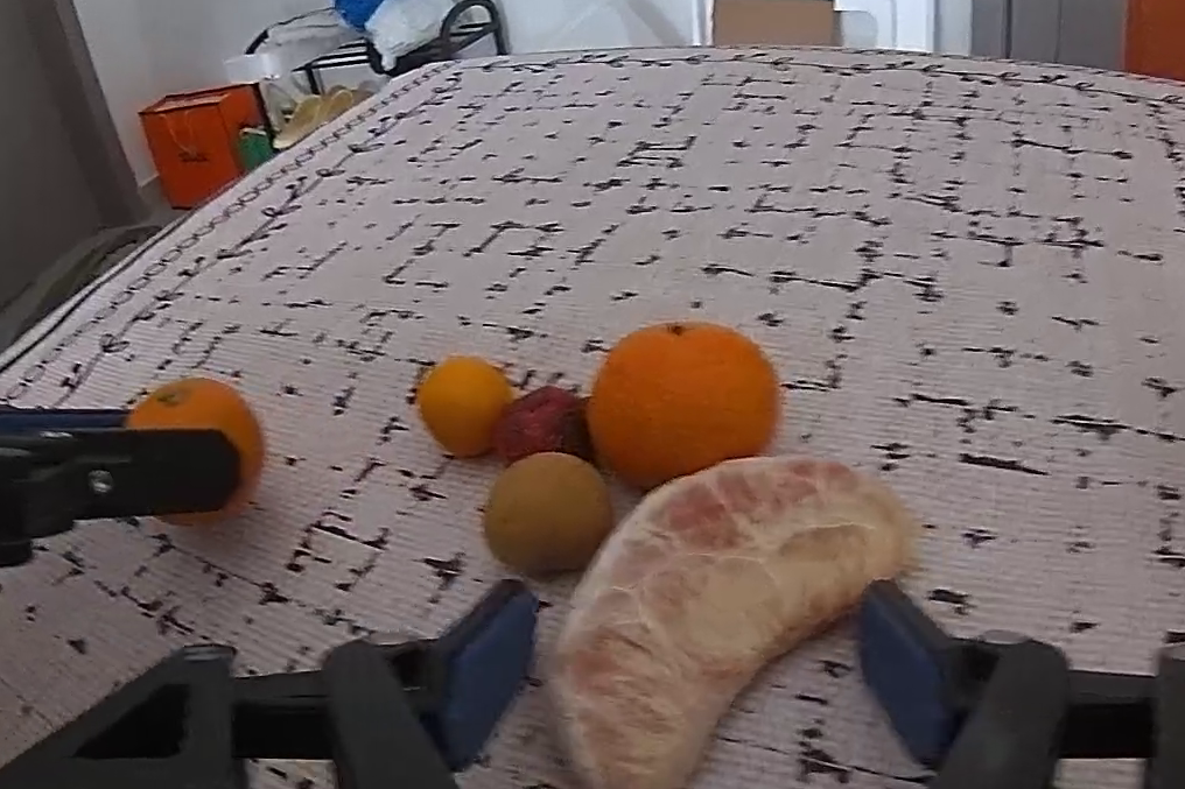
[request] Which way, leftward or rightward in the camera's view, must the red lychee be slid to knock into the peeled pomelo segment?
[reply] rightward
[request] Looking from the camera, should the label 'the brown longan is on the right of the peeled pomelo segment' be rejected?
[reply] yes
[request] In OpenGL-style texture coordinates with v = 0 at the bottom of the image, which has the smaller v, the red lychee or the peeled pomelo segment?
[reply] the peeled pomelo segment
